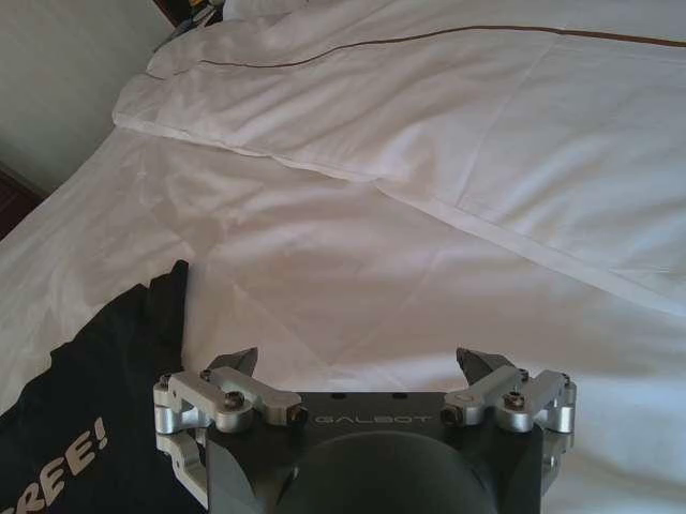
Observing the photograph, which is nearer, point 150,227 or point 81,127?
point 150,227

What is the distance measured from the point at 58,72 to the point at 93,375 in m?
3.068

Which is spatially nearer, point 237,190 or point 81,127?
point 237,190

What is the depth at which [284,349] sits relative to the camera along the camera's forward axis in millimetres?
430

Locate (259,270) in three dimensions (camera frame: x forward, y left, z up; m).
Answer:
(0.544, 0.101, -0.013)

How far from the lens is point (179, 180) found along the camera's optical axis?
845 mm

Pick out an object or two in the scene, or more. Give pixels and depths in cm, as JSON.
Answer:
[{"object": "shirt", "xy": [98, 429], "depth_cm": 52.9}]

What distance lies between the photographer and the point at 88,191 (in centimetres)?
114.3

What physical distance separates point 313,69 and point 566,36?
14.84 inches

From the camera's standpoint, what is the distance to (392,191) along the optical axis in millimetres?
458

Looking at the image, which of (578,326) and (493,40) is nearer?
(578,326)

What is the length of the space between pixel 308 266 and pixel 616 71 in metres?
0.343

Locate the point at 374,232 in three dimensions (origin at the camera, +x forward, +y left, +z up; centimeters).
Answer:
(47.1, -4.1, 3.1)

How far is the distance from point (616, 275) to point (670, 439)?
0.351ft

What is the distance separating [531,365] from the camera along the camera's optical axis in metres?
0.309

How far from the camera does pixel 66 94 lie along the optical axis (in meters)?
2.873

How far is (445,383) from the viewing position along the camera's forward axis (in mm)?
330

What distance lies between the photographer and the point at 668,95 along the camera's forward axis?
0.972 feet
